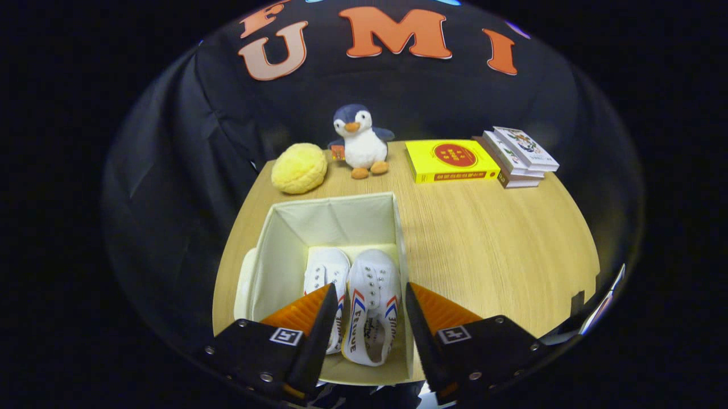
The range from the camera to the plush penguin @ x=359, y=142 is 44.5cm.
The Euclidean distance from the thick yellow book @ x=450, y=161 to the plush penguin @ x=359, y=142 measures 25.6cm.
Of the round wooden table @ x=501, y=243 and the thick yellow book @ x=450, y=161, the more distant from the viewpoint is the thick yellow book.
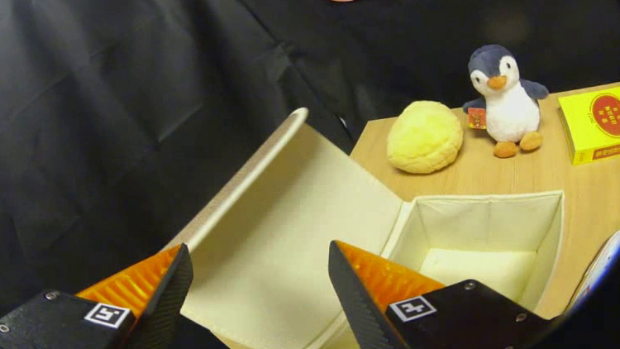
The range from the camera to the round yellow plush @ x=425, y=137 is 47.4cm.
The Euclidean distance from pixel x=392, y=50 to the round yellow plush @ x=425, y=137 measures 42.0cm.
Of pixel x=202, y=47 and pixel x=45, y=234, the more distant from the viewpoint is pixel x=202, y=47.
